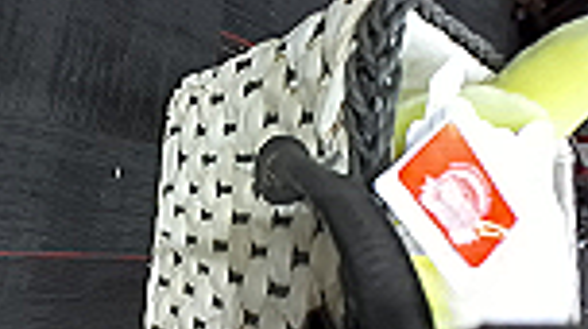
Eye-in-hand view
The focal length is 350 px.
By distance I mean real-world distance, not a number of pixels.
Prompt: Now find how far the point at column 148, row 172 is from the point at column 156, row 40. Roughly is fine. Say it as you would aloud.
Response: Twenty-three centimetres

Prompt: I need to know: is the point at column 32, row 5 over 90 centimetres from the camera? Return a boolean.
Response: False

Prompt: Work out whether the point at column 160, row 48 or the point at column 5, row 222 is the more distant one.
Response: The point at column 160, row 48

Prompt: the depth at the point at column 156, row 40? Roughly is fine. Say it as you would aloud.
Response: Sixty-one centimetres

